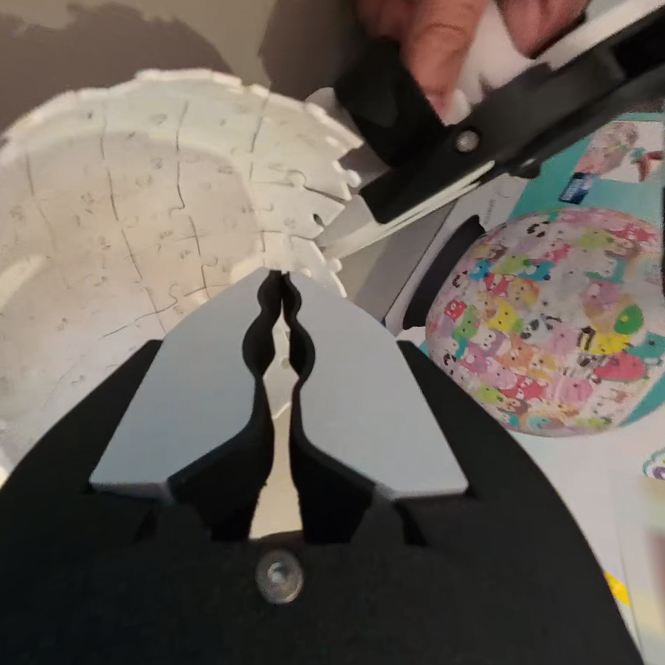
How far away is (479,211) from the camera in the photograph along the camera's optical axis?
24.9 centimetres

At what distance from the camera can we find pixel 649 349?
0.600 ft

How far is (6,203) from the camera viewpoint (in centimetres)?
7.6

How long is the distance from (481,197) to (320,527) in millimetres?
233

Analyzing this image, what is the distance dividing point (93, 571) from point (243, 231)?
12.1 cm

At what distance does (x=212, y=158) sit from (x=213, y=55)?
0.184 ft

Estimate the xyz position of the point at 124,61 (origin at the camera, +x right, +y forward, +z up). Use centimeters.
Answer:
(-7.4, 12.3, 9.7)

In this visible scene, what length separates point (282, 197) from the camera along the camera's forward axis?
137mm

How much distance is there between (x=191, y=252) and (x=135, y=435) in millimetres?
94

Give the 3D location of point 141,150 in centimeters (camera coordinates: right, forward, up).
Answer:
(-5.6, 10.4, 5.4)

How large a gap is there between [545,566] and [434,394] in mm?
33

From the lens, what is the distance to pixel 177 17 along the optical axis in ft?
0.416

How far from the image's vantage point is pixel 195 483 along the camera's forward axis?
0.208ft

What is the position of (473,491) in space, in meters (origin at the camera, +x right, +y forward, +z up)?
(0.022, 0.069, -0.025)

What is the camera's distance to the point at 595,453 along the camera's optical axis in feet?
0.604

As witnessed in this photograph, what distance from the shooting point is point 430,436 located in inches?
3.00

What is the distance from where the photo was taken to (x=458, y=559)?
0.195 ft

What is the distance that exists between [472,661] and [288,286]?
89 millimetres
